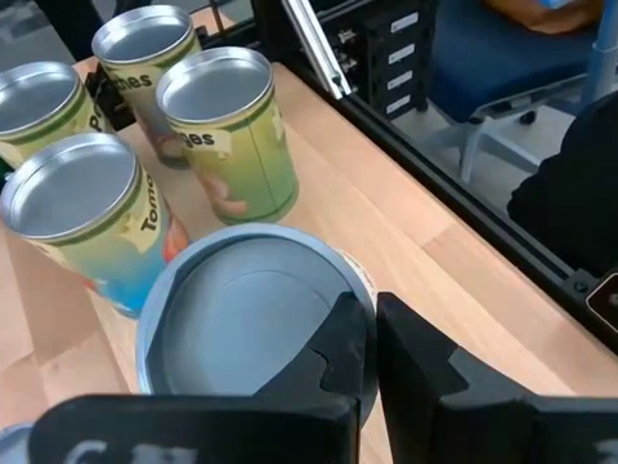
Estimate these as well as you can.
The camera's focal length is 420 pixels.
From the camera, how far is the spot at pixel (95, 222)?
around 0.196 meters

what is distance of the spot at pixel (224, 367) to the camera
around 0.123 meters

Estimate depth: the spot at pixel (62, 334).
around 0.324 meters

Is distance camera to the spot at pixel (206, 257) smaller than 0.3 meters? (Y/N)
Y

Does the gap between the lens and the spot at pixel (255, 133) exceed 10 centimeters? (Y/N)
Y

